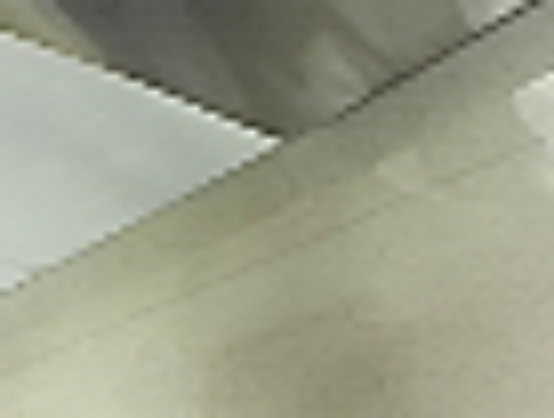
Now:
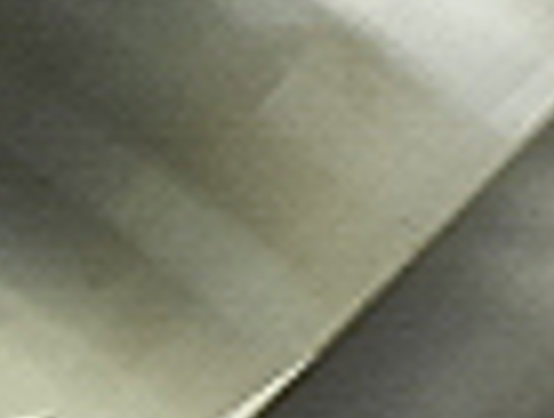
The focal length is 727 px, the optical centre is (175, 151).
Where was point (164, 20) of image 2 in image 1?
out of view
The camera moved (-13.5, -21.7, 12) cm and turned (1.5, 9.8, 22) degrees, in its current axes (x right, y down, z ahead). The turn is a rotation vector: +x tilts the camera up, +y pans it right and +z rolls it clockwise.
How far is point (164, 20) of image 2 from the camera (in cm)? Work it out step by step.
Same point in image 1: out of view, so can't triangulate
Estimated depth ~ 18.2 cm
